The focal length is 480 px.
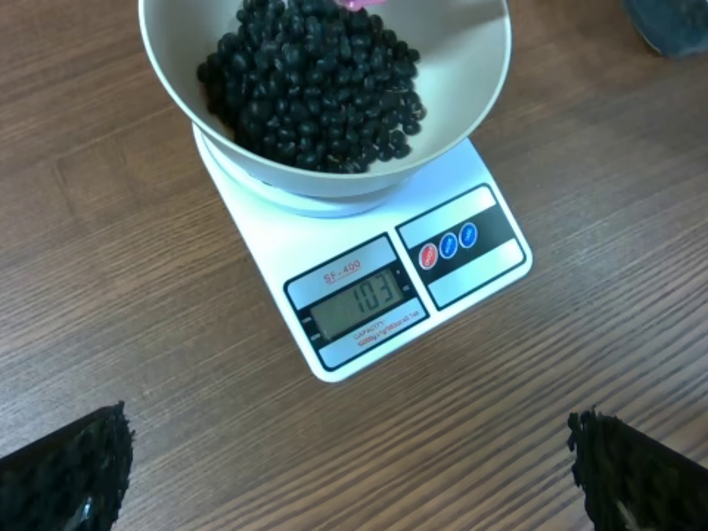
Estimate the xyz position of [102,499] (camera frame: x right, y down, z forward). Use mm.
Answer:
(-45, 42, 87)

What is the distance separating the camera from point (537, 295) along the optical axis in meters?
0.306

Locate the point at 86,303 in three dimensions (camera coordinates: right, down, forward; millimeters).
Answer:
(-150, 21, 271)

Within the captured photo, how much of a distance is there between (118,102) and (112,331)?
14.3 cm

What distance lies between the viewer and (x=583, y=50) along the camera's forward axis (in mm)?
358

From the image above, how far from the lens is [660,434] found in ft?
0.965

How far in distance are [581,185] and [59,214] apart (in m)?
0.335

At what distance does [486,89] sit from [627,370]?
204mm

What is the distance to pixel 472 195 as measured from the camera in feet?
0.956

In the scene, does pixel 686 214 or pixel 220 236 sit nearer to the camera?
pixel 220 236

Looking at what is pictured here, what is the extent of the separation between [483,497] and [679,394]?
0.148 m

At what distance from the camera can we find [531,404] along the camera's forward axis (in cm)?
28.8

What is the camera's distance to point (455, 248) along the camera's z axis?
0.936ft

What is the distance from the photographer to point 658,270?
32.1 centimetres

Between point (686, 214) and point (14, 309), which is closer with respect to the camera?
point (14, 309)

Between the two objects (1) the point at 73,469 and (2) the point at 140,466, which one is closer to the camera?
(1) the point at 73,469

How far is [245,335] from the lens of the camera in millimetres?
277

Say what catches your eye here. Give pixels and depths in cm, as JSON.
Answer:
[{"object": "scale", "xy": [466, 244], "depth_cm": 28.7}]
